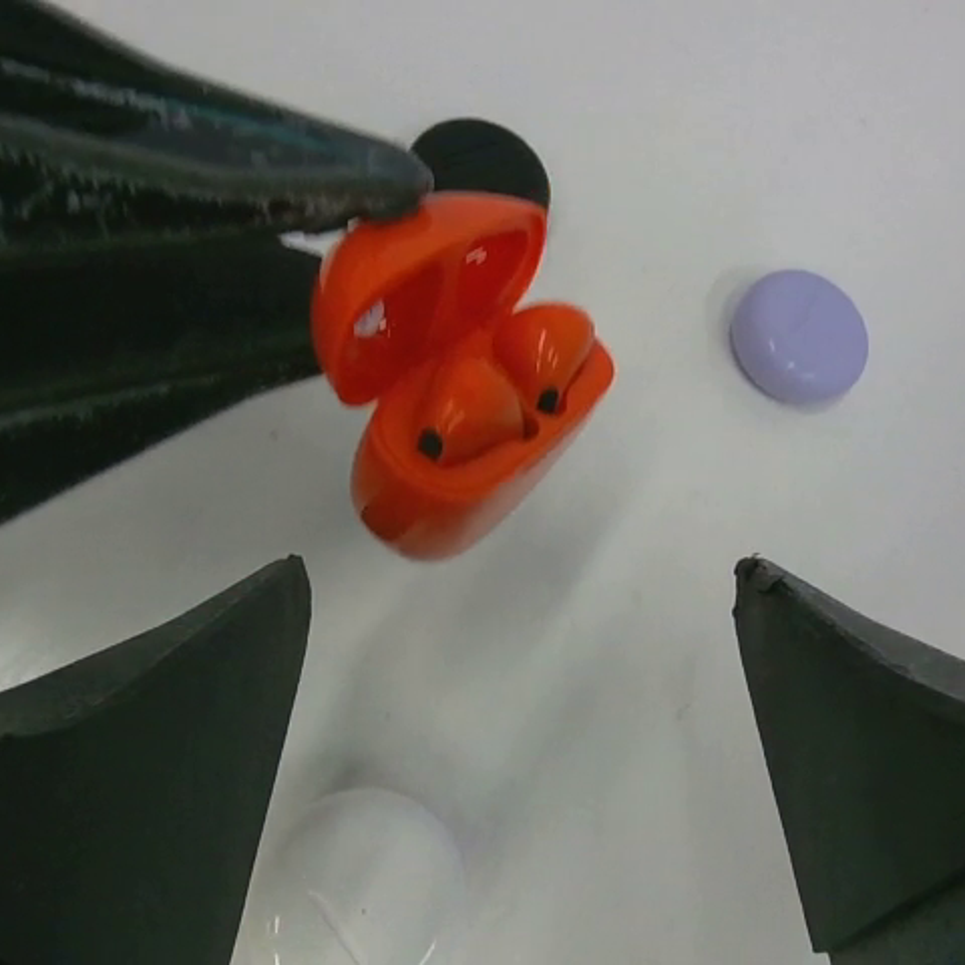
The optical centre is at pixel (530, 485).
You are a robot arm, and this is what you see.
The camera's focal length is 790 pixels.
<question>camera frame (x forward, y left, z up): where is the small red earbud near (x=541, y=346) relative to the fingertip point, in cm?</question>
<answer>[-3.6, -0.3, 3.7]</answer>
